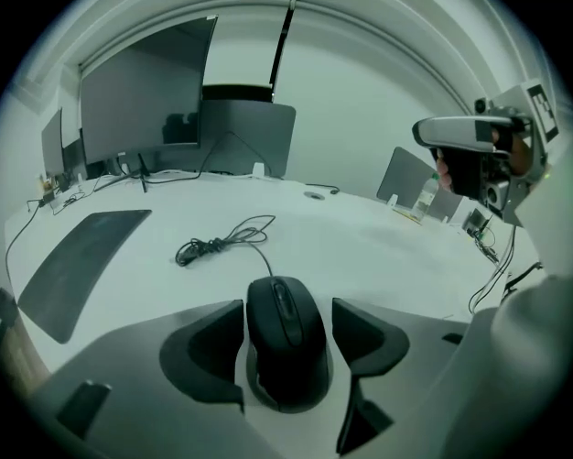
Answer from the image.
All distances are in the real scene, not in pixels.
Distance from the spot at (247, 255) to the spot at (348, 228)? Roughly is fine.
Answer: 227 millimeters.
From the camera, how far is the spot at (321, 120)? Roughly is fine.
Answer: 476 millimeters.
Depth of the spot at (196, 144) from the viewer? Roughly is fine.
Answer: 280 millimeters.
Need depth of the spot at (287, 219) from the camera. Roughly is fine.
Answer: 277 millimeters.
